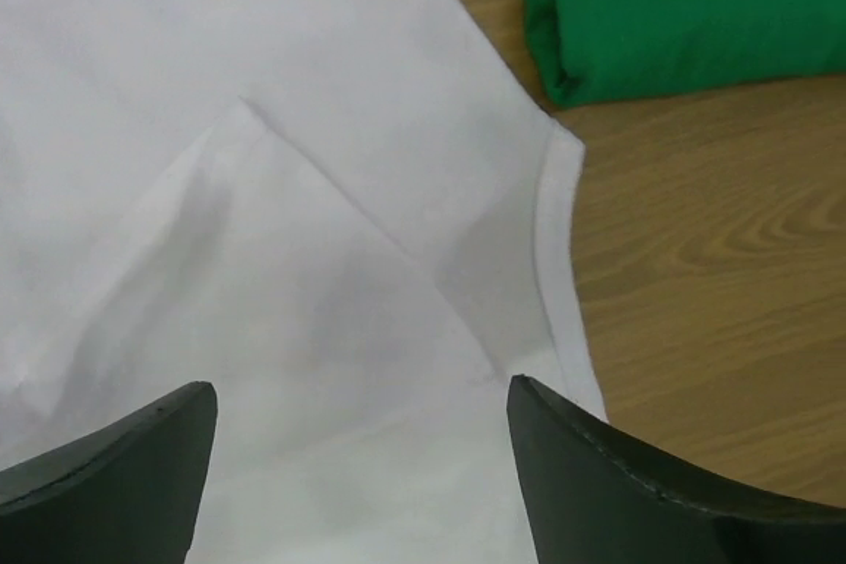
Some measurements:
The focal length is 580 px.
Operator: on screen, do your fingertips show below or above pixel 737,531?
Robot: Above
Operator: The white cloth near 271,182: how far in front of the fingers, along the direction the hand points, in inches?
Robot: Roughly 3.7 in
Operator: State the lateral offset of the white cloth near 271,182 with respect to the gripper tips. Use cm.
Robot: Left 3.5 cm
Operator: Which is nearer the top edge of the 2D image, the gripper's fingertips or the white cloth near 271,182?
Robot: The white cloth near 271,182
